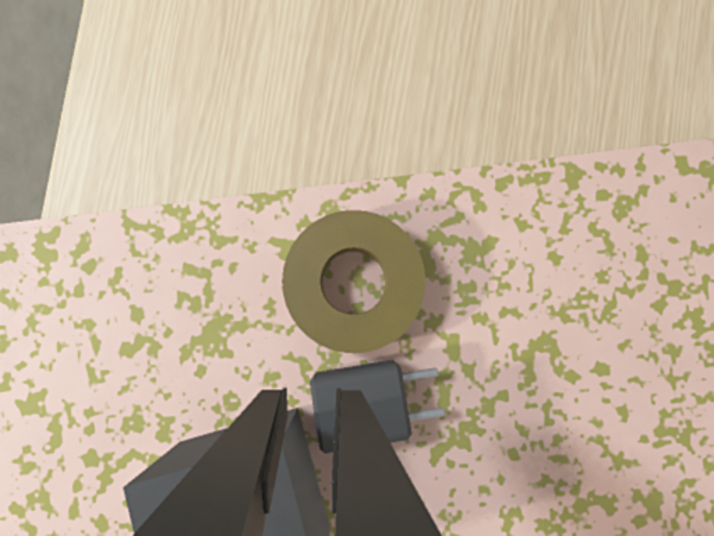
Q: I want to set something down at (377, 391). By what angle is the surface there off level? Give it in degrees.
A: 0
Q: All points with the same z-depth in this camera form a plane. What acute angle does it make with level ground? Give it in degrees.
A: 4
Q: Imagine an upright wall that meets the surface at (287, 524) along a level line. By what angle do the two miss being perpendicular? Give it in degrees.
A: 0
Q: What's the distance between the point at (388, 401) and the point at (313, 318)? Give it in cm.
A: 5
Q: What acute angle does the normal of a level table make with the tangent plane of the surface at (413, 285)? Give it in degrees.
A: 90
